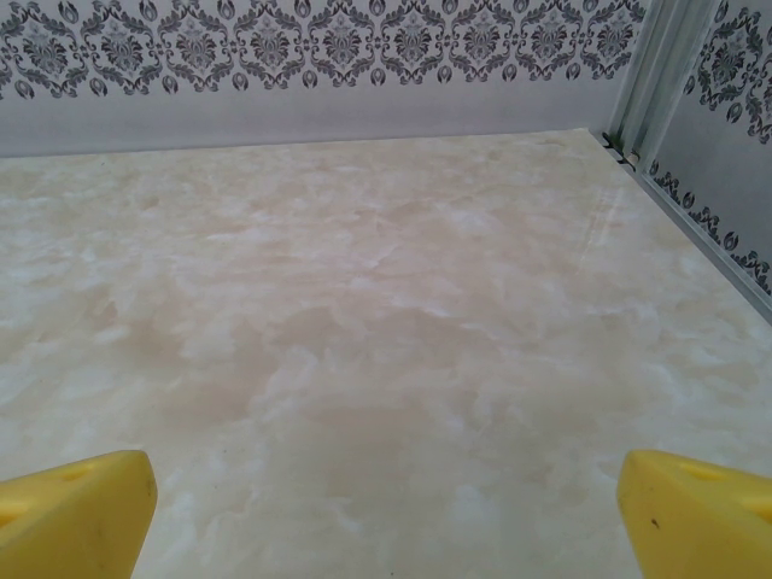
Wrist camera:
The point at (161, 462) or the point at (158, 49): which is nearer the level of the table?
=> the point at (161, 462)
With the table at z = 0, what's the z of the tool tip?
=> about 9.6 centimeters
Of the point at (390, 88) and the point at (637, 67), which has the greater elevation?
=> the point at (637, 67)
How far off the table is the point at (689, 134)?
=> about 2.3 centimeters
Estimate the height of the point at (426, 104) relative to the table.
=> about 1.5 centimeters
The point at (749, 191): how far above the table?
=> about 1.8 centimeters
